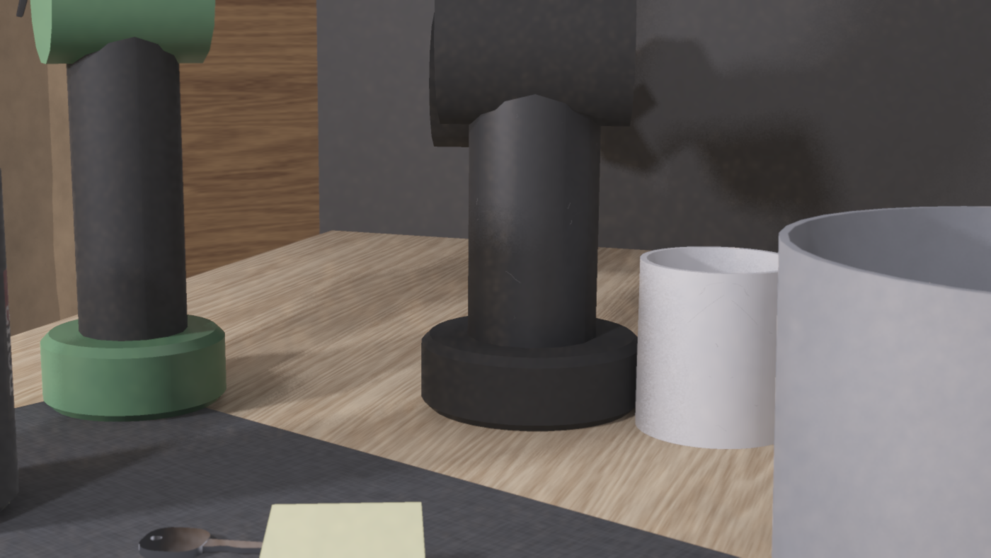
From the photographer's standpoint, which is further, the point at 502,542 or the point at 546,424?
the point at 546,424

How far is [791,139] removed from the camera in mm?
1086

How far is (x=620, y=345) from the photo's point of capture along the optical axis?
0.655 meters

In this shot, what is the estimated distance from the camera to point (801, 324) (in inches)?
16.82

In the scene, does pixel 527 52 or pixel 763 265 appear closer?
pixel 527 52

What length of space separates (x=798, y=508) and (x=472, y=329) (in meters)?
0.258

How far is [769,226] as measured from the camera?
110.4 centimetres

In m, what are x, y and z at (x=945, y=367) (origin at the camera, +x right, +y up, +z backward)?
(0.123, -0.024, -0.375)

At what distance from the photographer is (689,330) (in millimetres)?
606

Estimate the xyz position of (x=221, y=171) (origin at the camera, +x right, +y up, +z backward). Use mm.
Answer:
(-843, 333, -4240)

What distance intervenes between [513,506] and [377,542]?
12.8 centimetres

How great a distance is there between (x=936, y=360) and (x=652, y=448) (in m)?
0.246

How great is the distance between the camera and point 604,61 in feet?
2.011

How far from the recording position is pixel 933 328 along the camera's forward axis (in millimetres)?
376

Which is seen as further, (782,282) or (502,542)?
(502,542)

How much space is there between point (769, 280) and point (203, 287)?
0.487 m

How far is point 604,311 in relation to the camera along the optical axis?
89.9 centimetres
